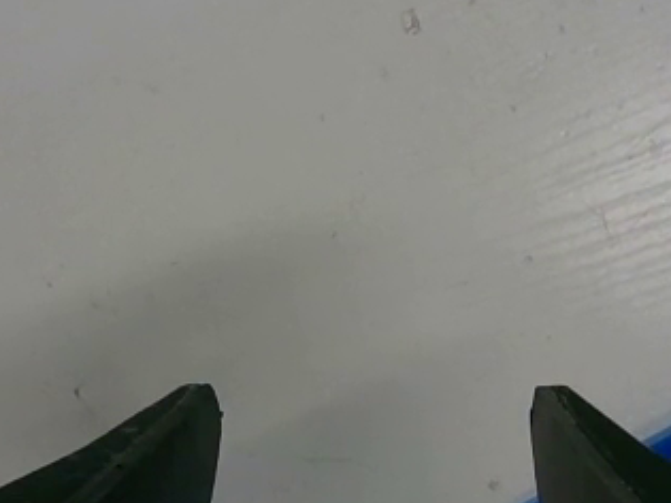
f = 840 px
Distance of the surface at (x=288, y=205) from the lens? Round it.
24 centimetres

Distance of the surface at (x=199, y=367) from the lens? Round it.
24 centimetres

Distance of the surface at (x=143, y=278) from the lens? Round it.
24 centimetres

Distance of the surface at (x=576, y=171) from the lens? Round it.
22 centimetres

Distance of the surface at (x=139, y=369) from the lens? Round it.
24 centimetres

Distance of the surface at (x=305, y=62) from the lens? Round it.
23 centimetres

